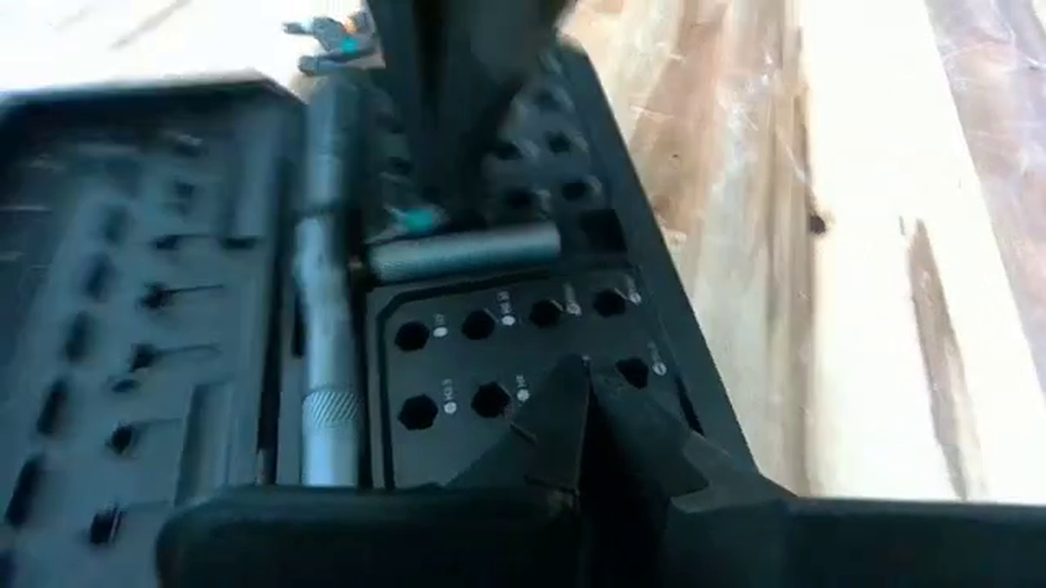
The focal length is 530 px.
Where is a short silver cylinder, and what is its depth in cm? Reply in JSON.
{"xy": [466, 250], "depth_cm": 13.5}
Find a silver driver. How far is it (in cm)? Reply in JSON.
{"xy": [327, 327], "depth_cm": 12.3}
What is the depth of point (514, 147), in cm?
16.2
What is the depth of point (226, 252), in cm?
14.6
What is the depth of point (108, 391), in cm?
12.4
